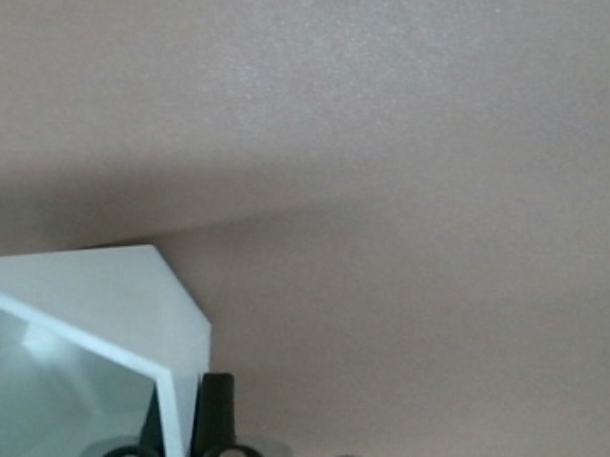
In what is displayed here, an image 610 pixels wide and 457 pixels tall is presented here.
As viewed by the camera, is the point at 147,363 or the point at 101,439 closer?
the point at 147,363

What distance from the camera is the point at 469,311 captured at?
21.9 cm

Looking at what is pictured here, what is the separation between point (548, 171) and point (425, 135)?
0.134 ft

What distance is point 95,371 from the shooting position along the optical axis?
0.657 ft

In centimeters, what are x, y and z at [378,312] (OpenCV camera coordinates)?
(2.3, 2.7, 21.7)

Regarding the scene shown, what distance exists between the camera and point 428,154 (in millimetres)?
209

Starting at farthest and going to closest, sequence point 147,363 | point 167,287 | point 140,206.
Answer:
point 140,206 > point 167,287 > point 147,363

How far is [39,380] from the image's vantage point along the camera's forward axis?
0.629 feet

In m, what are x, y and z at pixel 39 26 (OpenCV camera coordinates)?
(-0.082, -0.063, 0.191)

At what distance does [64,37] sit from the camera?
0.631 feet

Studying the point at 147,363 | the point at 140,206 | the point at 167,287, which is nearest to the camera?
the point at 147,363

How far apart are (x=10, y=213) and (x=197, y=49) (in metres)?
0.079

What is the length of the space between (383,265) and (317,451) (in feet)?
0.214

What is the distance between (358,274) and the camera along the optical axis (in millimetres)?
214

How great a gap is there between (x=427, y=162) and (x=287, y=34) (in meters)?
0.060

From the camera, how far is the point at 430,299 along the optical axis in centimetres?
21.7

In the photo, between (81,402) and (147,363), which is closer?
(147,363)

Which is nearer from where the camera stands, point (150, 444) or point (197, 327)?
point (150, 444)

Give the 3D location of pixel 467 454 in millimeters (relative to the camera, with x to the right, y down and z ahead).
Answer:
(53, 74, 228)

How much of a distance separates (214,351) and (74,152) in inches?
3.07

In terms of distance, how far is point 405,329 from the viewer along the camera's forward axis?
0.218 meters

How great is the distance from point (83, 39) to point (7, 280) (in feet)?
0.298

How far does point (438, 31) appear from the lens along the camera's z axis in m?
0.203
